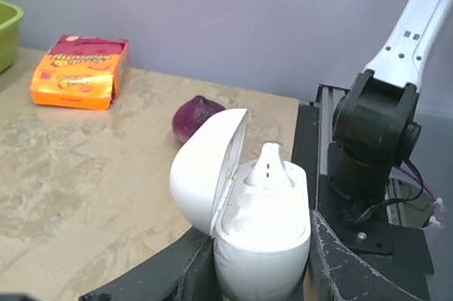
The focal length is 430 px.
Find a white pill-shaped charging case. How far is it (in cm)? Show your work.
Location: (249, 204)
Edges: (206, 122), (293, 288)
Size in pixels = sqrt((293 - 206)^2 + (288 - 122)^2) = 187 px
Physical size ≈ 5.2 cm
Depth = focal length * physical size / size in pixels = 430 * 5.2 / 187 = 12.0 cm
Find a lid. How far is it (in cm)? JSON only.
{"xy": [206, 163], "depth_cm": 10.7}
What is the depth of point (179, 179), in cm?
10.6
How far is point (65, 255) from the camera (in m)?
0.388
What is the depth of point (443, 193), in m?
0.556
